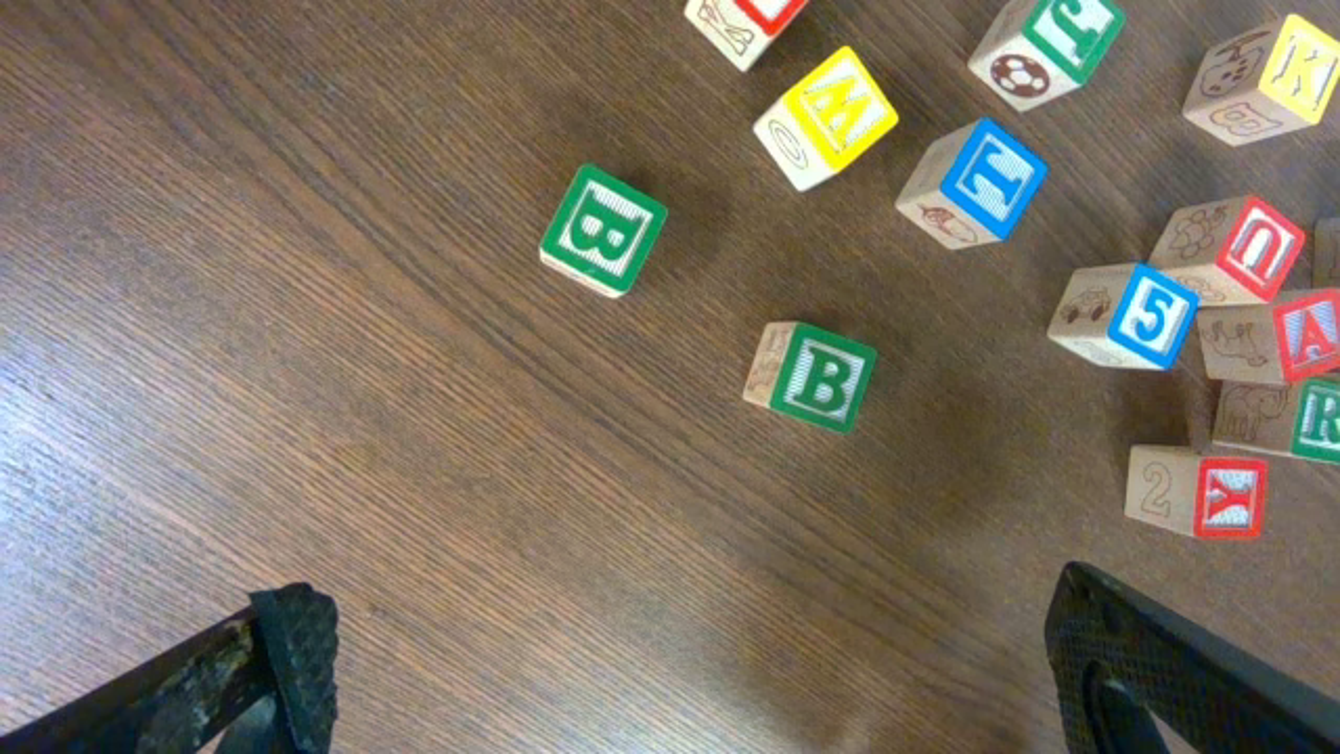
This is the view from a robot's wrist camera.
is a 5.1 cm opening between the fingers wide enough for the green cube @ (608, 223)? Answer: Yes
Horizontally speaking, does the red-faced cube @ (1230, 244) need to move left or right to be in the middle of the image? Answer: left
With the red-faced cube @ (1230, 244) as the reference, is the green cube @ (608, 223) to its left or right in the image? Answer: left
